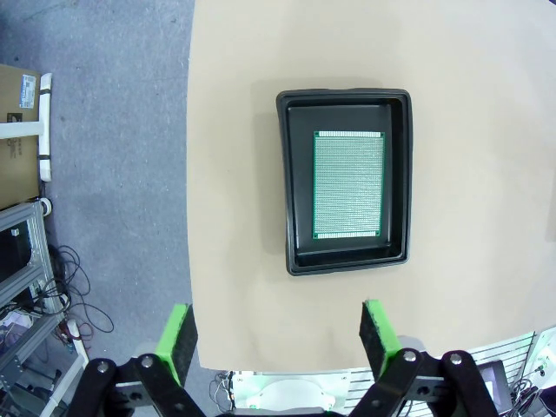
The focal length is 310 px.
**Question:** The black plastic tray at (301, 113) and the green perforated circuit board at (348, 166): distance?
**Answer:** The 3D distance between the black plastic tray at (301, 113) and the green perforated circuit board at (348, 166) comes to 7.6 centimeters.

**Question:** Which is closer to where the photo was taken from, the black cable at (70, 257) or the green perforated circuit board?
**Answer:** Comparing the black cable at (70, 257) and the green perforated circuit board, the smaller distance from the camera belongs to the green perforated circuit board.

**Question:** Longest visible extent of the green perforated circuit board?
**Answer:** The longest measurement of the green perforated circuit board is around 11.9 centimeters.

